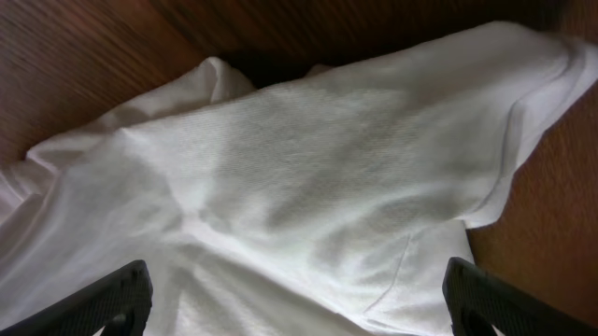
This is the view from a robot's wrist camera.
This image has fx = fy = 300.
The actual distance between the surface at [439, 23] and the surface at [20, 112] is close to 14 centimeters.
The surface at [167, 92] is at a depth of 10 centimeters.
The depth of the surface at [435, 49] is 10 centimeters.
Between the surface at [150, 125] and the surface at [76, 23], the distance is 3 centimeters.
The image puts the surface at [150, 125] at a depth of 10 centimeters.
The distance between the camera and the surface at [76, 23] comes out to 8 centimeters.
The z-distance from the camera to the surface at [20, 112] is 10 centimeters.
